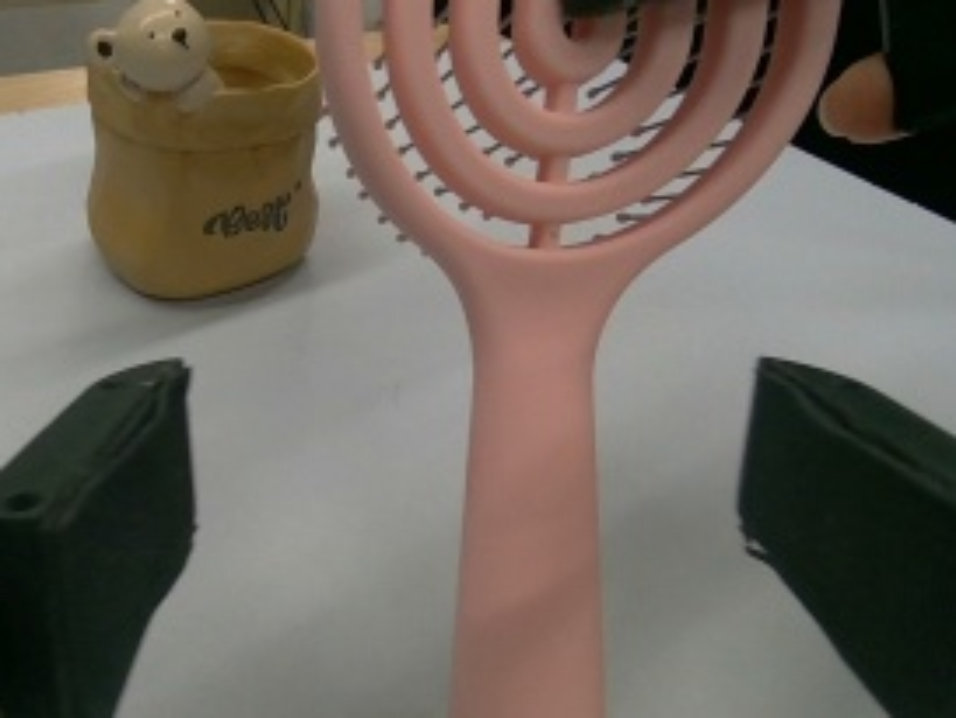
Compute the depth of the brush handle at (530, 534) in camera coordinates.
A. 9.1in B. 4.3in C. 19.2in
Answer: B
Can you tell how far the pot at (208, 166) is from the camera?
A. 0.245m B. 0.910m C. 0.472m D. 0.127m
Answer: A
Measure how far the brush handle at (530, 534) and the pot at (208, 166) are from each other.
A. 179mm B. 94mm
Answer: A
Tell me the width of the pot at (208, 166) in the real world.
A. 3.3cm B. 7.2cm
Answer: B
